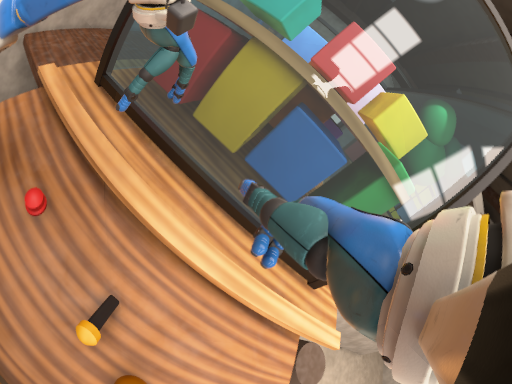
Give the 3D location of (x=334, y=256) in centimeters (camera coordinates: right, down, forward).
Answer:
(3.0, 2.5, 6.7)

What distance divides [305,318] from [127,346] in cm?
40.9

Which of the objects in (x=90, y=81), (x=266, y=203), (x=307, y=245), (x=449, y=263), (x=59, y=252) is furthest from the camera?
(x=90, y=81)

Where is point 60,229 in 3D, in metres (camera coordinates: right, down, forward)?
(-0.355, 0.068, 0.217)

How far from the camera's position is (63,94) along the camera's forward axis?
0.263 metres

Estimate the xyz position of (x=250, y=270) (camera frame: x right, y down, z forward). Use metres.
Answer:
(-0.013, 0.180, 0.419)

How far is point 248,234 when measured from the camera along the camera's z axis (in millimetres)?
484

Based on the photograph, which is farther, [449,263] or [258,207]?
[258,207]

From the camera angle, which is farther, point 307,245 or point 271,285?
point 271,285

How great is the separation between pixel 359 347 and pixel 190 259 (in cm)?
252.4

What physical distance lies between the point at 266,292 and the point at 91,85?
73.8 centimetres

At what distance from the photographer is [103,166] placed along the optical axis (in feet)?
0.948

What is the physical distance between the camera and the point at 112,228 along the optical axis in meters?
0.302

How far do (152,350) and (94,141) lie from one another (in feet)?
1.370

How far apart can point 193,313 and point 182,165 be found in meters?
0.327

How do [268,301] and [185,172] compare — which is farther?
[185,172]

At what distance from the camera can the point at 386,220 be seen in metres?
0.064

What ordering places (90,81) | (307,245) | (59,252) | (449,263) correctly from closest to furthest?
(449,263), (307,245), (59,252), (90,81)

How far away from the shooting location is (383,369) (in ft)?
5.858

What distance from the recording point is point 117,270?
0.876 feet

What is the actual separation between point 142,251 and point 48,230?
0.201 metres

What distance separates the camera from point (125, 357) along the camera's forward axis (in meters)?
0.180

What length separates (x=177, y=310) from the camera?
0.301 m
